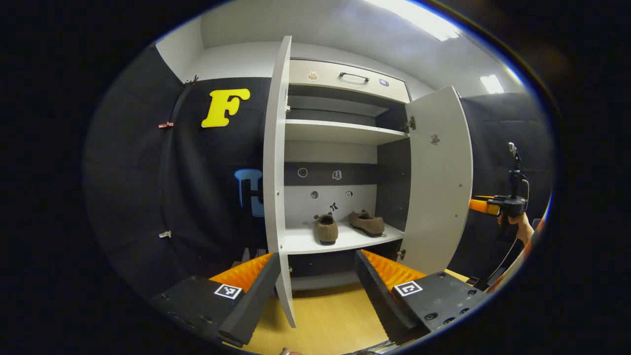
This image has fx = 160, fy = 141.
How far into the scene is the spot at pixel (404,200), counting from the camera, in m? -> 0.568 m
depth from camera for the spot at pixel (321,115)
(Unit: m) -> 0.734 m
Which is at less depth: the spot at pixel (282,290) or the spot at pixel (444,224)? -> The spot at pixel (282,290)
Camera-to-spot at pixel (438,157) range, in m? -> 0.386 m
The spot at pixel (197,166) nearer to the lens than the spot at pixel (427,278)? -> No
Calculate the distance from the spot at pixel (197,166) to the spot at pixel (444,224). (Unit: m) -> 1.191 m
